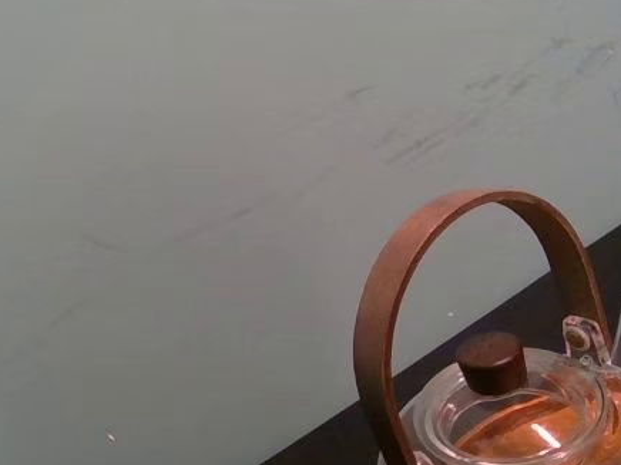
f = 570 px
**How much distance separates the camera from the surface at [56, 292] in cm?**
37.2

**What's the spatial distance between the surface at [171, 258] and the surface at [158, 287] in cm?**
2.3

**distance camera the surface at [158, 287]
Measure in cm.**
39.2

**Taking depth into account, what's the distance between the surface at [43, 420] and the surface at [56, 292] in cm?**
9.5

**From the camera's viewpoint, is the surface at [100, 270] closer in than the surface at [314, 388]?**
yes

